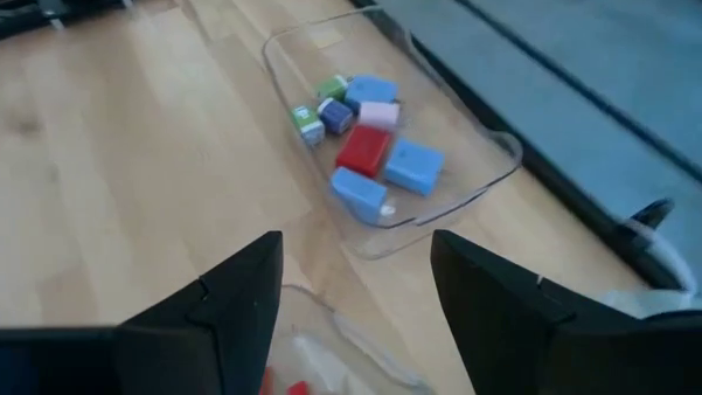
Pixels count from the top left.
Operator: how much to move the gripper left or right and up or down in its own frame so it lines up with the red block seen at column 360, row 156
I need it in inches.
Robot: right: 1.0; down: 2.6
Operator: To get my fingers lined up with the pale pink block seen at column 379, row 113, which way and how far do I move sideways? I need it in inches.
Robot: right: 2.0
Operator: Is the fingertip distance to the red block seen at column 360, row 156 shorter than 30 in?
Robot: yes
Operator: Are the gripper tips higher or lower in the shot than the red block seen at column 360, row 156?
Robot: lower
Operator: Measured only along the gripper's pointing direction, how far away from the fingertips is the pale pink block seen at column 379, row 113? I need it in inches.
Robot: 13.8
